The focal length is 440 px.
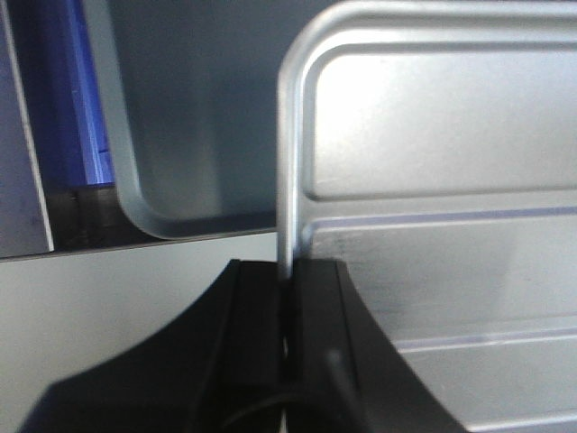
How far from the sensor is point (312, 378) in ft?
0.235

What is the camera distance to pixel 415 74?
11.7 cm

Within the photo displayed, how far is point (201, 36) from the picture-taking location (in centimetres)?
25.3

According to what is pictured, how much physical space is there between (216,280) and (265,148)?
0.569 ft

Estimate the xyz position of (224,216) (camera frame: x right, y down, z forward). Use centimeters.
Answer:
(-3.3, 1.3, 27.2)

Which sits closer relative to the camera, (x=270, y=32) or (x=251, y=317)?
(x=251, y=317)

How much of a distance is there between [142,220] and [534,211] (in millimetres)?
200

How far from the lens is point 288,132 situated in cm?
11.2

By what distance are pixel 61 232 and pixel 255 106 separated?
136 millimetres

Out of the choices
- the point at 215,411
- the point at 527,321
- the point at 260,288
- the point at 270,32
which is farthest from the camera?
the point at 270,32

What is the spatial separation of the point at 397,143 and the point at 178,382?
0.087m

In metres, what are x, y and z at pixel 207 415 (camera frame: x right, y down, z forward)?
(-0.010, 0.030, 0.062)

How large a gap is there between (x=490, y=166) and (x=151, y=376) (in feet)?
0.359

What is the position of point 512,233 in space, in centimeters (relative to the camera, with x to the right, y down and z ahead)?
(7.3, 1.2, 14.0)

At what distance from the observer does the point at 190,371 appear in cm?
6.5

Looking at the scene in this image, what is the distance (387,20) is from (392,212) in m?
0.052

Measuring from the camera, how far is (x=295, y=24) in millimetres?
251

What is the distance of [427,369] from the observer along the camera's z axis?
15.5cm

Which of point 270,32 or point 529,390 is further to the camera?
point 270,32

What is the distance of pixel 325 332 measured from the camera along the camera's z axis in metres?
0.082

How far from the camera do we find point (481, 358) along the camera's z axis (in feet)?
0.511

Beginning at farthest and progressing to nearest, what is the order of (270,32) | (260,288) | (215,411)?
(270,32) → (260,288) → (215,411)

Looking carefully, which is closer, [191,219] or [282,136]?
[282,136]
